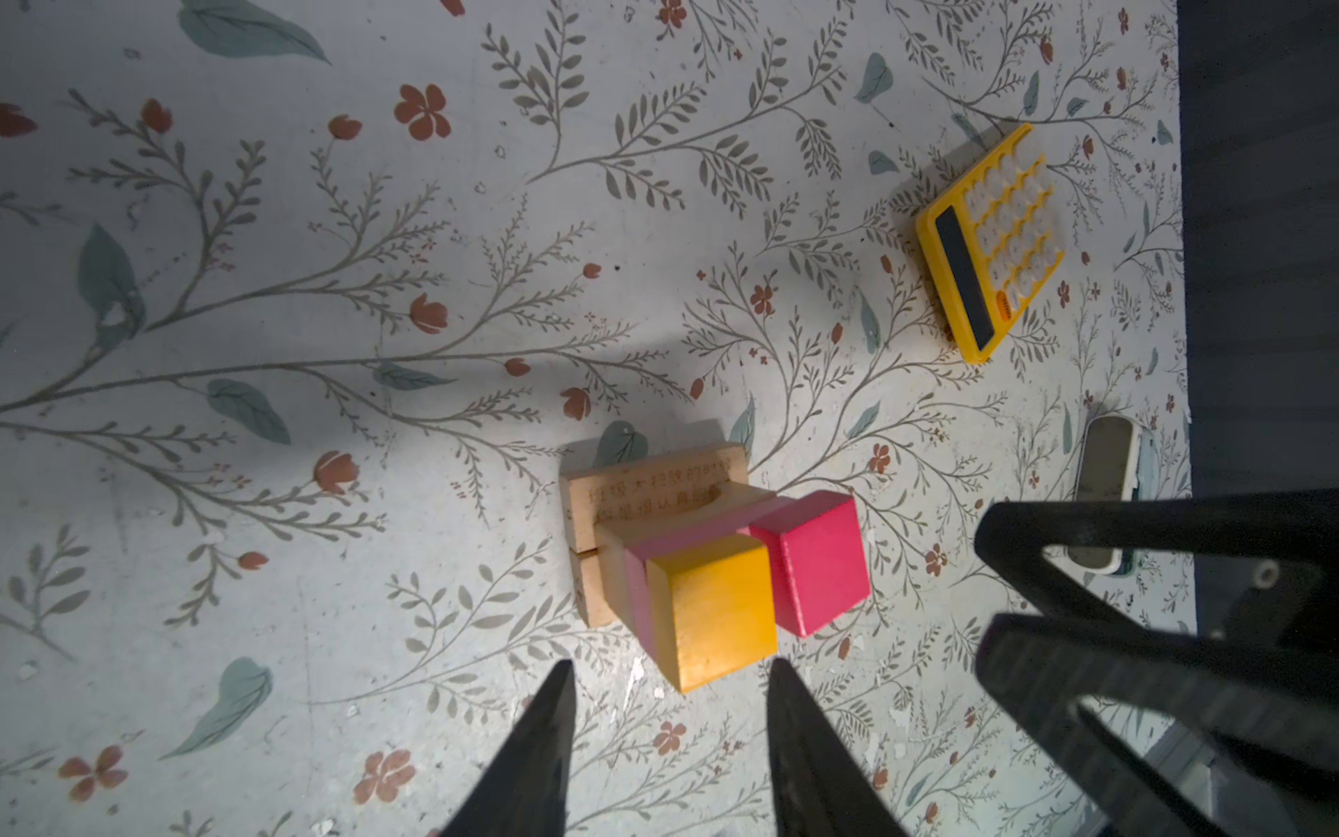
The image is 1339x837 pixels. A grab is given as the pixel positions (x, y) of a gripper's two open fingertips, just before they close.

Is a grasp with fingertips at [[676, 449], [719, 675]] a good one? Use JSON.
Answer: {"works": true}

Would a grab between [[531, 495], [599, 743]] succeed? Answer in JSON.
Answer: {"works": false, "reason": "slips"}

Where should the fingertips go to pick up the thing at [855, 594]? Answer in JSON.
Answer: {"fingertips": [[620, 664], [790, 450]]}

